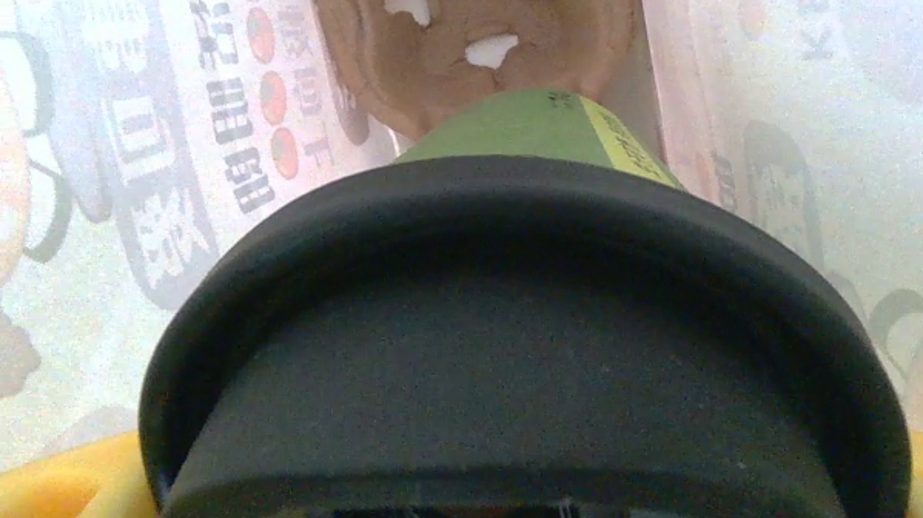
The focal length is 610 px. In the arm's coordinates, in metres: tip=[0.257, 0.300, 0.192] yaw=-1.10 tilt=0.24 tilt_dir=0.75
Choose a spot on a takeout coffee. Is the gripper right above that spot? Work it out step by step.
Takeout coffee: pixel (524, 352)
Spot straight below the gripper: (506, 443)
Error right in the picture: about 0.004 m
Error up in the picture: about 0.033 m
Picture right, in the arm's axes = (cos(yaw), sin(yaw)) = (cos(-1.10), sin(-1.10)) = (0.454, -0.891)
Picture up, in the arm's axes = (-sin(yaw), cos(yaw)) = (0.891, 0.454)
Move = error right * picture right + error up * picture up = 0.004 * (0.454, -0.891) + 0.033 * (0.891, 0.454) = (0.031, 0.011) m
Target = tip + move = (0.257, 0.300) + (0.031, 0.011) = (0.288, 0.311) m
Length of the move = sqrt(0.031^2 + 0.011^2) = 0.033 m
Lined up (within 0.02 m)? 0.033 >= 0.02, so no
